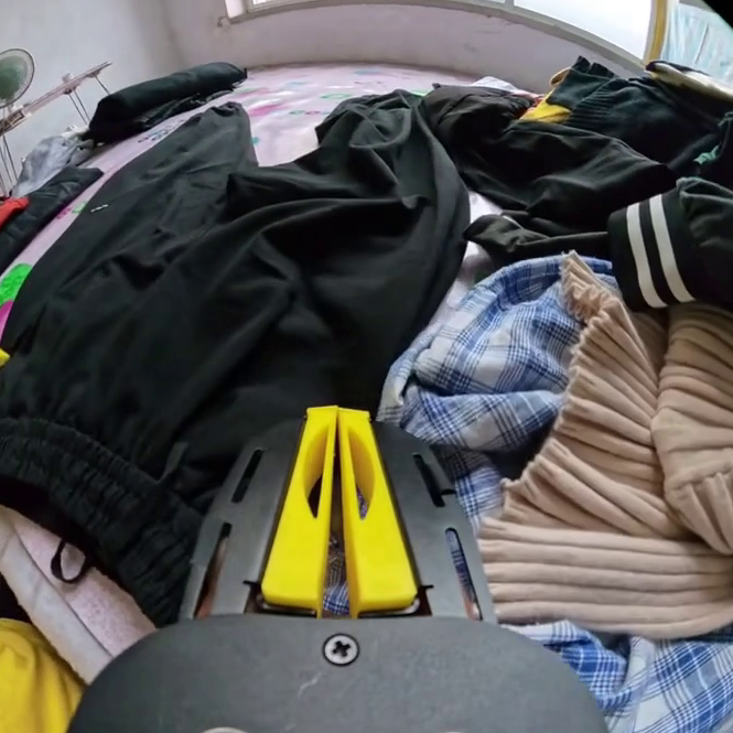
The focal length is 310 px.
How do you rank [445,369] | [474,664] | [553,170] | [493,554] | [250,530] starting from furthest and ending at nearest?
[553,170], [445,369], [493,554], [250,530], [474,664]

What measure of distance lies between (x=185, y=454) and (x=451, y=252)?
294 mm

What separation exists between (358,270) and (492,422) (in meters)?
0.176

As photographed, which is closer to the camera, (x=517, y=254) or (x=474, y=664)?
(x=474, y=664)

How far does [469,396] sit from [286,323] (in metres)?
0.144

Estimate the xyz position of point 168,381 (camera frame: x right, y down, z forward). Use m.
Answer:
(-0.147, 0.008, 0.199)

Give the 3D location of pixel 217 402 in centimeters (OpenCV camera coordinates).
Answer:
(-10.3, 2.4, 19.8)

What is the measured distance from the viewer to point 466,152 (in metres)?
0.427

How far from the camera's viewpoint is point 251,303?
9.18 inches

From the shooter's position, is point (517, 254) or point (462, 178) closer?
point (517, 254)

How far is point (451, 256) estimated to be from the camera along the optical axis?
0.298 m

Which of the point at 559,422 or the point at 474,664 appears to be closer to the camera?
the point at 474,664

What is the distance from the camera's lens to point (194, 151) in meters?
0.479

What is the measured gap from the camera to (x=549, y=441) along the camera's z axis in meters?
0.133

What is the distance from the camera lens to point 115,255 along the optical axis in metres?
0.301

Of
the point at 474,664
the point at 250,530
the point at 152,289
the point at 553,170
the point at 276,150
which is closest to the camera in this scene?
the point at 474,664

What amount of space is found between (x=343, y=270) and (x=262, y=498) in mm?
230

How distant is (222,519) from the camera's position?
0.063 m

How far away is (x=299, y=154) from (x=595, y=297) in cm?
50.2

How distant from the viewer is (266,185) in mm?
325

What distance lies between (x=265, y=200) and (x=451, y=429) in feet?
1.054

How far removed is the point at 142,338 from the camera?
211 millimetres

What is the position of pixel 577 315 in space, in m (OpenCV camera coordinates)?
(0.128, -0.034, 0.166)
